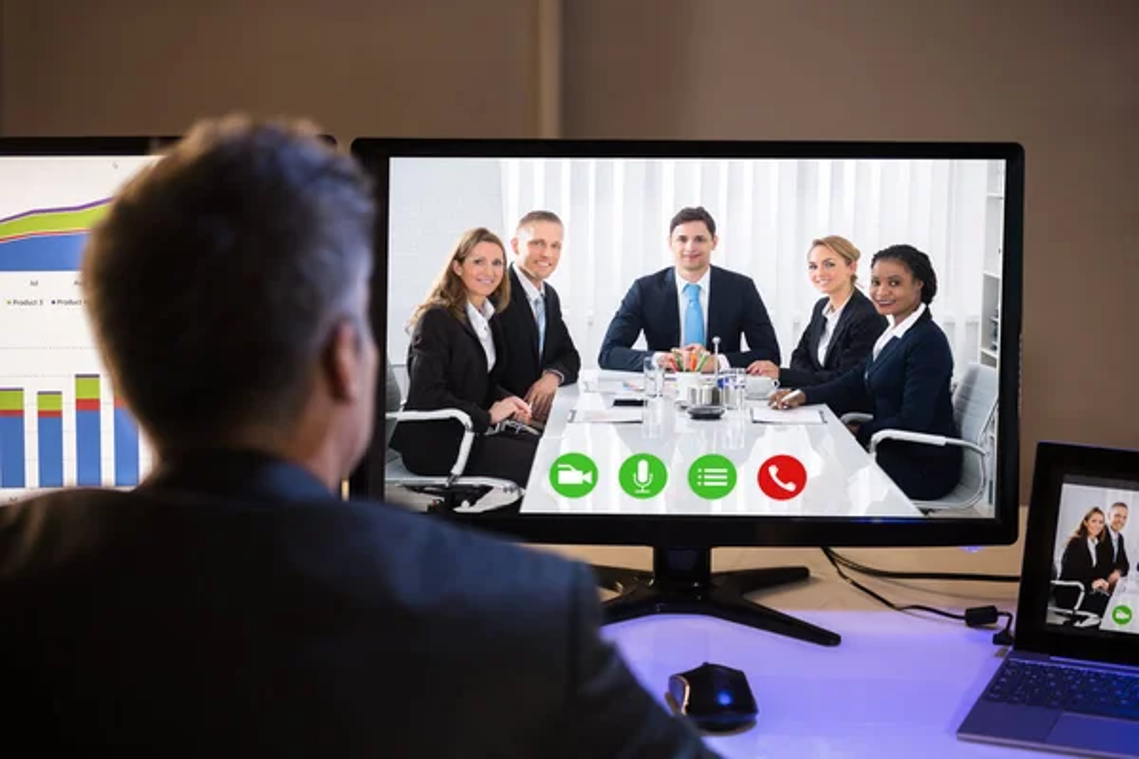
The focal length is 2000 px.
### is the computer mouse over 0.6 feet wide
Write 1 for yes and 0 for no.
0

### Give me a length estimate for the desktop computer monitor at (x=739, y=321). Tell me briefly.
The longest measurement of the desktop computer monitor at (x=739, y=321) is around 1.9 feet.

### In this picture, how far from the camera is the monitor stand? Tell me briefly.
From where the picture was taken, the monitor stand is about 6.3 feet away.

